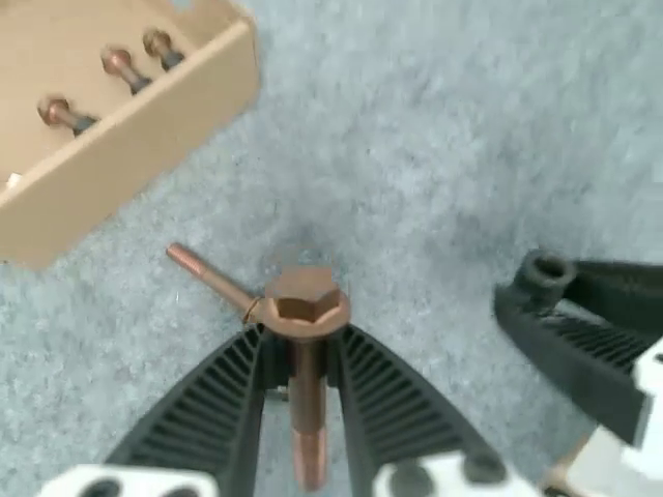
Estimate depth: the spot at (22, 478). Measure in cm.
24.4 cm
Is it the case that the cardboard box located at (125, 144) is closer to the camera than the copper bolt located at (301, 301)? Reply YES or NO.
NO
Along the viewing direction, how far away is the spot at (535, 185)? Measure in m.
0.334 m
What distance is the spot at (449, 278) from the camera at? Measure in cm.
30.5 cm
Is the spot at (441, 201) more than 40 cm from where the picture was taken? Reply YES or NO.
NO
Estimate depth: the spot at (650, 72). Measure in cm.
37.9 cm
